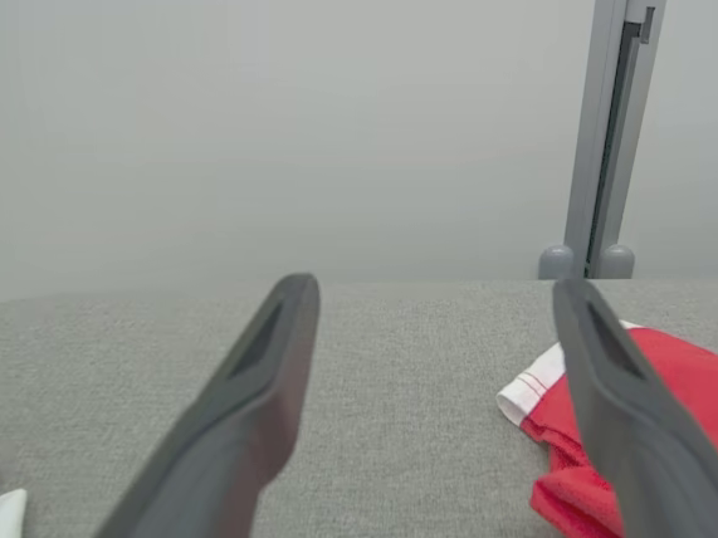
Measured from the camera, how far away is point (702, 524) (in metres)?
0.06

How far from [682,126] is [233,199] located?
47.7cm

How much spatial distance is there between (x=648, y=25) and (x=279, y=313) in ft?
1.92

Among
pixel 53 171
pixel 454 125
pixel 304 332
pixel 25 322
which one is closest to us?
pixel 304 332

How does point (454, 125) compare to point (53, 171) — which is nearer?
point (454, 125)

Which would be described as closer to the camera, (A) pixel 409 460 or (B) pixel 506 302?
(A) pixel 409 460

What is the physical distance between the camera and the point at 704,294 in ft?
1.24

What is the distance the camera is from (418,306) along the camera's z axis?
39.2cm

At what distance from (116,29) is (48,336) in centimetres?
33.4

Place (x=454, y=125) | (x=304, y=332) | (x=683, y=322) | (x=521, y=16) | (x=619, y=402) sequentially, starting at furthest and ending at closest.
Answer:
1. (x=454, y=125)
2. (x=521, y=16)
3. (x=683, y=322)
4. (x=304, y=332)
5. (x=619, y=402)

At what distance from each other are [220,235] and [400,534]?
20.32 inches

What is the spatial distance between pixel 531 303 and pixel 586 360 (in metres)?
0.31

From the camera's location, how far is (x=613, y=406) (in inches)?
2.96

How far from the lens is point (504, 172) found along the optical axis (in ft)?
2.08

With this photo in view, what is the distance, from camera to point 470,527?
238 millimetres

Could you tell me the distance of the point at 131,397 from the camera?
0.33 m

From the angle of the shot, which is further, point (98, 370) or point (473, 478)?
point (98, 370)

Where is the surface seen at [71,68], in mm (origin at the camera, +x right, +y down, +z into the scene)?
(-270, -191, 626)

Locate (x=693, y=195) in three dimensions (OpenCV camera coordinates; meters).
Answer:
(0.365, -0.080, 0.626)

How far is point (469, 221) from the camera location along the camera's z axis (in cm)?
66.8

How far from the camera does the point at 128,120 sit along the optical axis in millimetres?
648

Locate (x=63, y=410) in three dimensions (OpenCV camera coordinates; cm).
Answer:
(-14.3, 7.0, 32.8)

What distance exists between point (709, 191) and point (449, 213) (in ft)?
0.94
